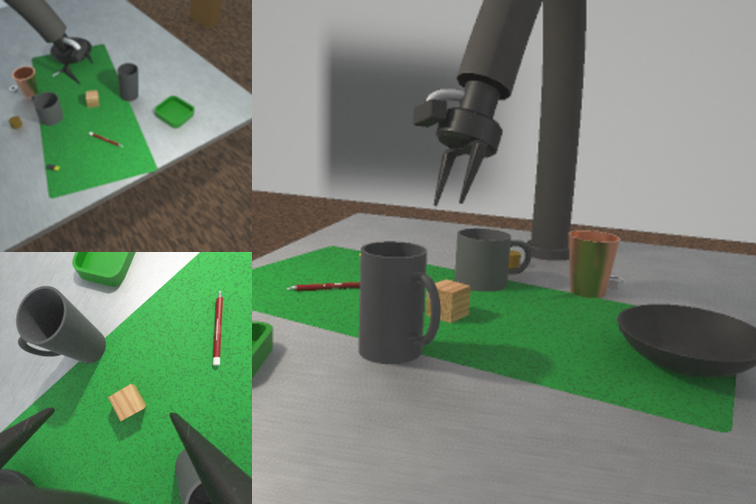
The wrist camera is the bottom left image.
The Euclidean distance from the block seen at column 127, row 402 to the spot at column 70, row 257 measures 332 millimetres.
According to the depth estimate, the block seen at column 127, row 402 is 200 millimetres from the camera.
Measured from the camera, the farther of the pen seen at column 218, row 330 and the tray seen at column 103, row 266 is the tray.
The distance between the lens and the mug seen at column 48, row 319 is 200 millimetres.
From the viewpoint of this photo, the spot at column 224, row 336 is 213 millimetres away.
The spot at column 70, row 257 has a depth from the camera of 295 millimetres.
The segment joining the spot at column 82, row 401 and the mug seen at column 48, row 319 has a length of 146 millimetres.
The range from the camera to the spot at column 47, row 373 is 283 millimetres.
